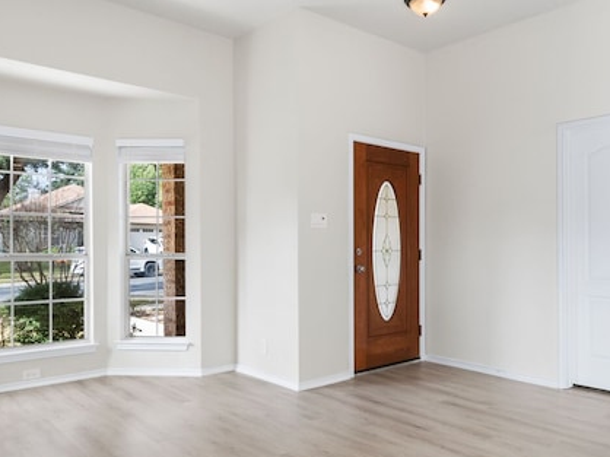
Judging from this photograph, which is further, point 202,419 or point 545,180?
point 545,180

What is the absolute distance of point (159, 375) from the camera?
16.9 feet

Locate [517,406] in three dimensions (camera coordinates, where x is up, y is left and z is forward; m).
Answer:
(-1.36, -1.63, 4.10)

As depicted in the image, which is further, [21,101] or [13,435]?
[21,101]

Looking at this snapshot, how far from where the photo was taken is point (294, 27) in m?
4.78

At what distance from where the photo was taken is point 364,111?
17.1 feet

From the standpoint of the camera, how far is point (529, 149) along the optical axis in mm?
4883

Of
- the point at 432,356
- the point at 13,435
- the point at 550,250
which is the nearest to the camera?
the point at 13,435

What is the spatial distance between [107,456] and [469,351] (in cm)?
347

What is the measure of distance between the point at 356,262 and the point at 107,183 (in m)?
2.48

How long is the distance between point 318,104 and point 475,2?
1.54m

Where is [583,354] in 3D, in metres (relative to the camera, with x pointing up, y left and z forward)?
(-1.06, -2.36, 4.53)

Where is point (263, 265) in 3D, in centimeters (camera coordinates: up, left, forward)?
(-34, 38, 505)

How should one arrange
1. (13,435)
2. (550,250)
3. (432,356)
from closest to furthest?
(13,435) < (550,250) < (432,356)

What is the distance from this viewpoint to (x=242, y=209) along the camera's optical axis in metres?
5.32

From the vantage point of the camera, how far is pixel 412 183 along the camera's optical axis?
5632mm

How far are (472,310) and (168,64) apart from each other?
144 inches

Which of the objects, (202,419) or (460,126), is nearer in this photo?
(202,419)

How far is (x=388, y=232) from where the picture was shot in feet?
17.9

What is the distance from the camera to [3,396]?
4.55 metres

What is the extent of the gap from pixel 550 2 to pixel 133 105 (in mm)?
3818

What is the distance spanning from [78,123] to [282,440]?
3.44 meters

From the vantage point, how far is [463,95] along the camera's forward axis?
542 centimetres
